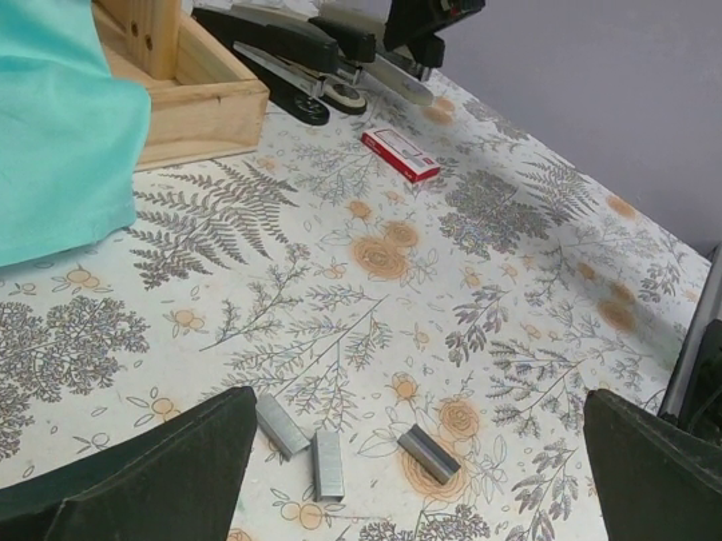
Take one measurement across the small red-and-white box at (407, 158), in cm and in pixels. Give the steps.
True size: about 7.3 cm
Opposite edges: (371, 129), (430, 176)
Size in the image = sqrt((430 - 371)^2 + (176 - 129)^2) = 75 px
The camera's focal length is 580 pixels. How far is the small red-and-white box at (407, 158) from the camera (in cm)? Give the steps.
Distance from the camera = focal length * true size / size in the image = 580 * 7.3 / 75 = 56.5 cm
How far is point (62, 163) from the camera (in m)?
0.31
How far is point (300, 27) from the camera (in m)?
0.51
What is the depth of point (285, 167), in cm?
45.9
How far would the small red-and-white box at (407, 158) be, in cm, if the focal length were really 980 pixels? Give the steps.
Distance from the camera = focal length * true size / size in the image = 980 * 7.3 / 75 = 95.4 cm
